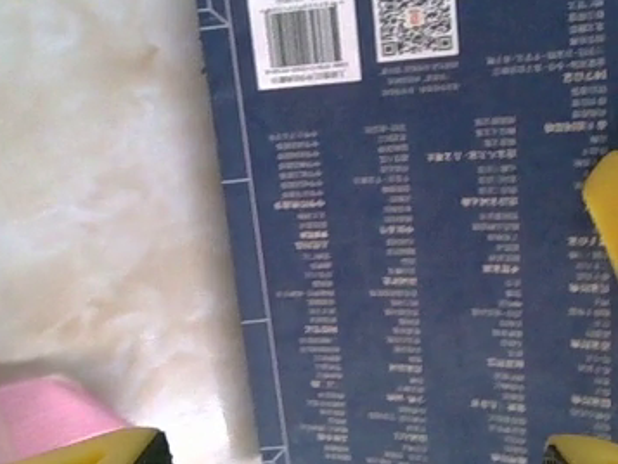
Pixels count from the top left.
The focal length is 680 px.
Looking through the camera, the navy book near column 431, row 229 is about 8 in away.
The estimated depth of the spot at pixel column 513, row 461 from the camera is 9 in.
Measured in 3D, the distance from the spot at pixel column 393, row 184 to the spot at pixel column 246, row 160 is 2 in.
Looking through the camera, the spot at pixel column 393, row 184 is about 8 in away.
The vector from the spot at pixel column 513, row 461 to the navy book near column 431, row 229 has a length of 3 in.
